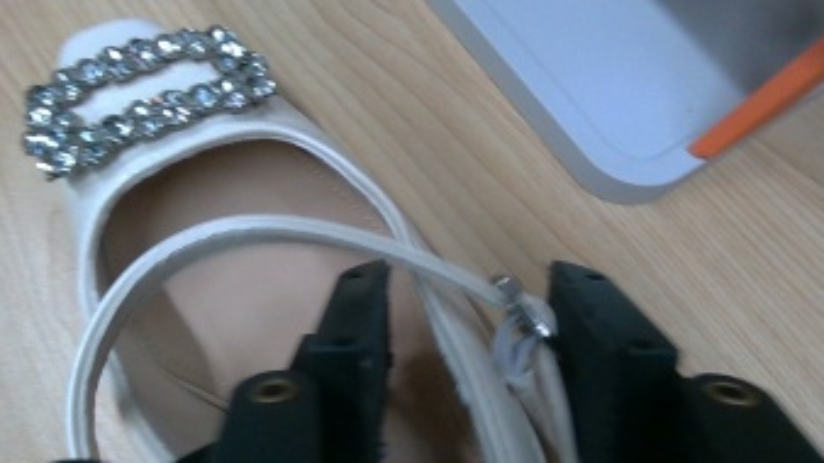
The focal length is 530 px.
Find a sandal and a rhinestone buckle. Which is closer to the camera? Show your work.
Sandal: at (203, 174), depth ~ 15.8 cm
Rhinestone buckle: at (74, 144), depth ~ 12.3 cm
Compare the depths: 12.3 < 15.8
Answer: rhinestone buckle
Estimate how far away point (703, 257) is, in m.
0.167
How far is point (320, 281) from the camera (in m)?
0.146
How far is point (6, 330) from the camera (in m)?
0.146
